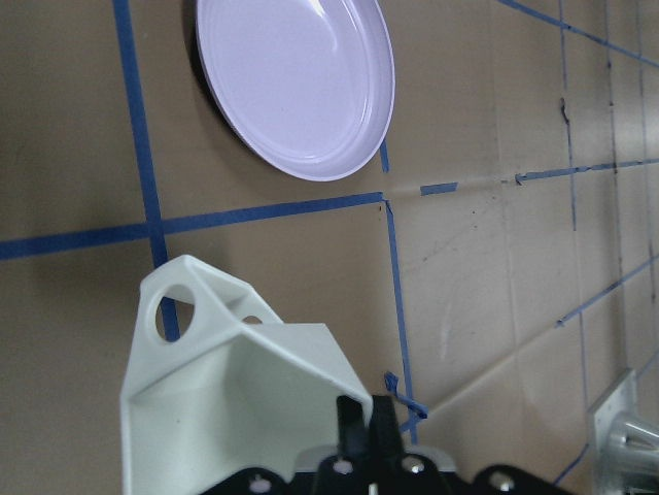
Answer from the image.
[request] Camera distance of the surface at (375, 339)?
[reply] Roughly 44.7 centimeters from the viewpoint.
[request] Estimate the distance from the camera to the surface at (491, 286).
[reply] Somewhere near 57.2 centimeters.
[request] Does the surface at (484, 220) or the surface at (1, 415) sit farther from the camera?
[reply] That would be the surface at (484, 220).
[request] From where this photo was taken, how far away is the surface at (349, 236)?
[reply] I'd say 42.7 centimeters.
